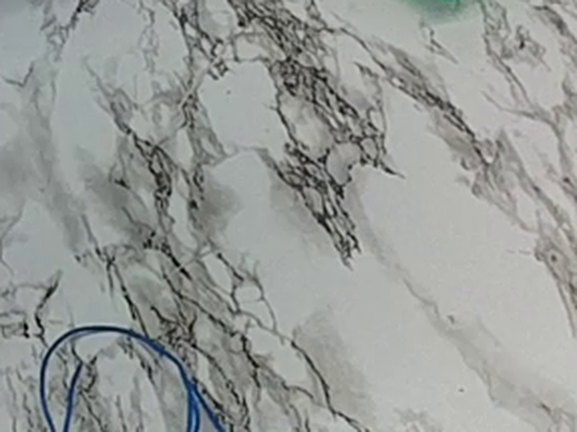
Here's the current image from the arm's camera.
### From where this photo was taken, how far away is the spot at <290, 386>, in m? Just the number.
0.292

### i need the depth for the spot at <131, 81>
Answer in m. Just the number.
0.354

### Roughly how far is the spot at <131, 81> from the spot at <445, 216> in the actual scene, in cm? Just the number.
17.6

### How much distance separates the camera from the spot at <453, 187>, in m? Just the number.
0.351

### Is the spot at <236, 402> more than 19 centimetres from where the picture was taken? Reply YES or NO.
YES.

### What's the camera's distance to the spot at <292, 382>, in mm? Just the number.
293

